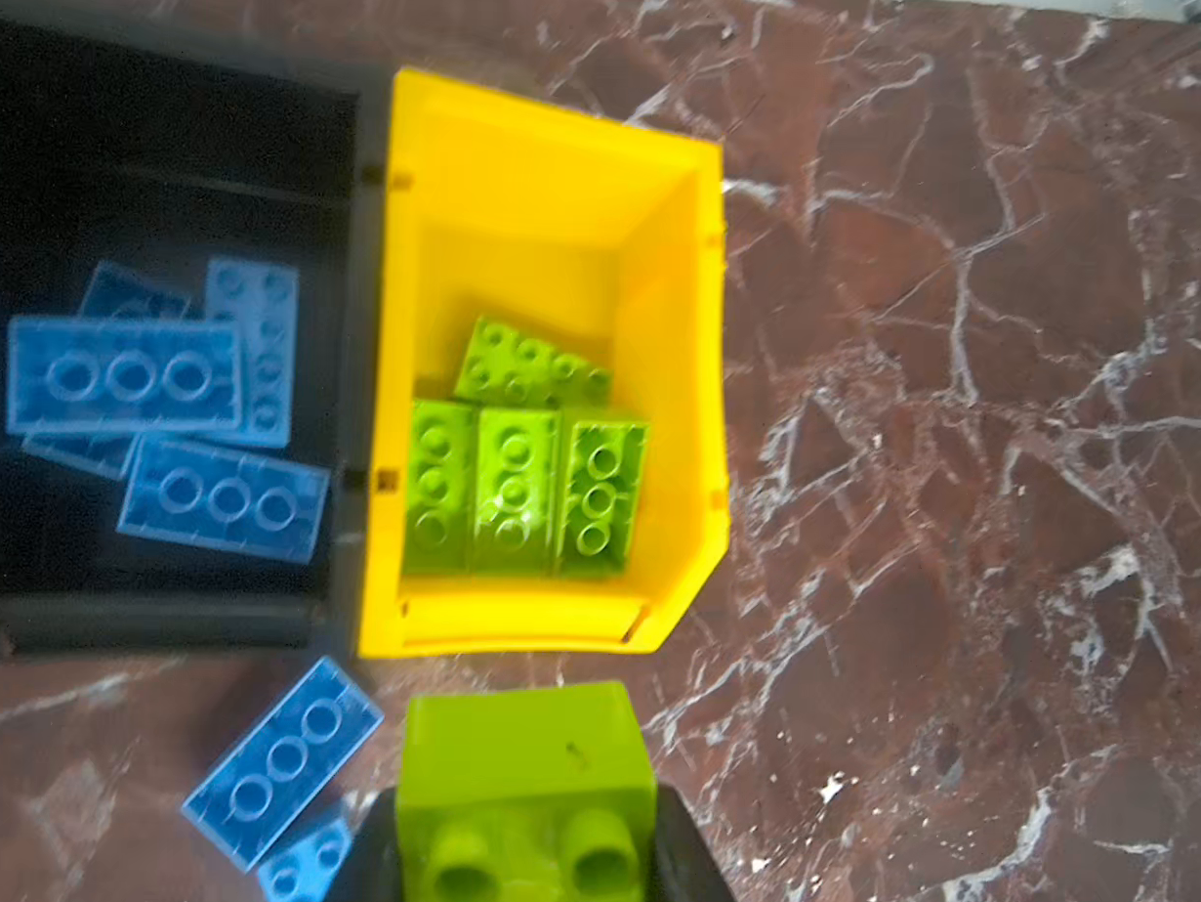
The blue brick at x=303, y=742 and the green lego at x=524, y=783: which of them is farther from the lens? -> the blue brick
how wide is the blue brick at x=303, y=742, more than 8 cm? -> no
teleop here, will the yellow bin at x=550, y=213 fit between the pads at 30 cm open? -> yes
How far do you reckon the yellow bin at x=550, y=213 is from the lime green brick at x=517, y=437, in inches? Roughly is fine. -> 4 in
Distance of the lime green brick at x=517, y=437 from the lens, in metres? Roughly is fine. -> 0.26 m
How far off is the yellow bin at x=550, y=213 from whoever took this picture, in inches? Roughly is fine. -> 11 in
